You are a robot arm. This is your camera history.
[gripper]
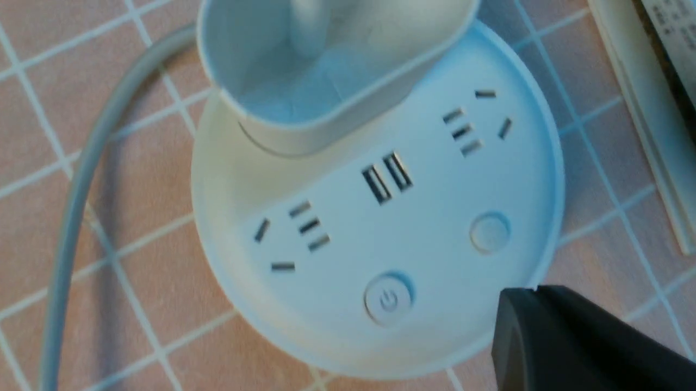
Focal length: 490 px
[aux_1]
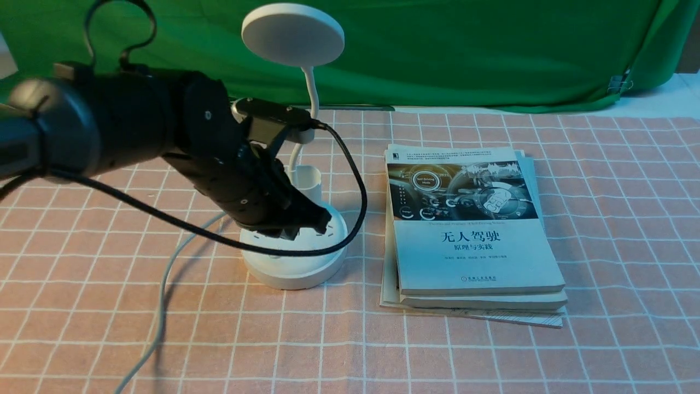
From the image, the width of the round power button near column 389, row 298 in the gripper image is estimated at 16 millimetres.
